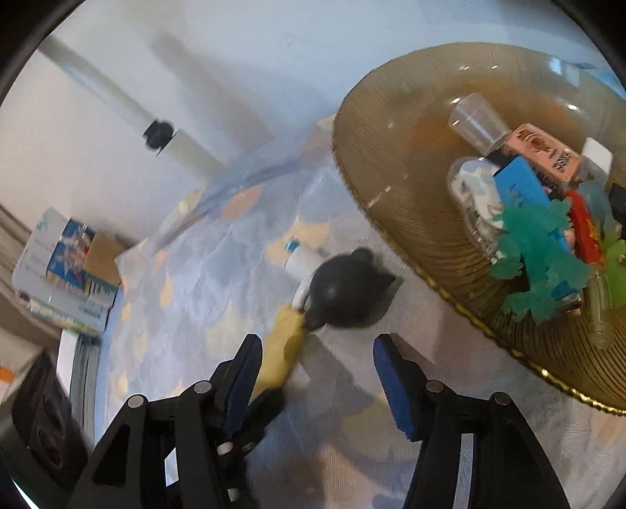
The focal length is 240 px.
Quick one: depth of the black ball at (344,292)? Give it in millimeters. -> 113
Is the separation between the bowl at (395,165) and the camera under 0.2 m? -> yes
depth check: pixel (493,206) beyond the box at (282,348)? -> no
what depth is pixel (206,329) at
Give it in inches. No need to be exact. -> 8
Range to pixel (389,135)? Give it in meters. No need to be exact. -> 0.12
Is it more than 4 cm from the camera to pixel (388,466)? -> yes
